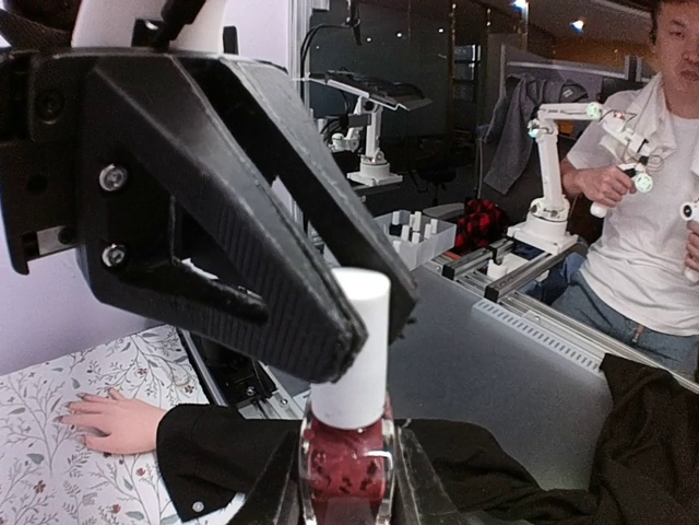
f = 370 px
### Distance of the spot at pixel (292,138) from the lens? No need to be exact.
78 millimetres

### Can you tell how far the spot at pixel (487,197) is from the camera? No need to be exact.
1539 millimetres

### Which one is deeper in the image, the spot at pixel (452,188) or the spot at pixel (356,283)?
the spot at pixel (452,188)

